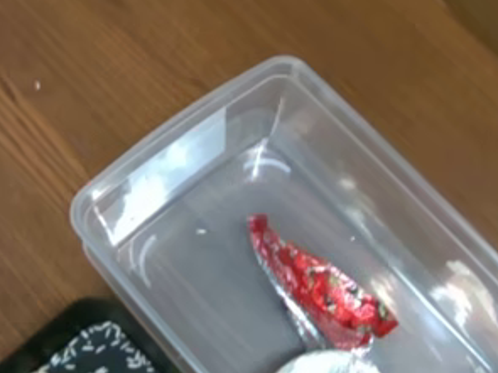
Tell me how long the red shiny wrapper is, end to end. 4.4 inches
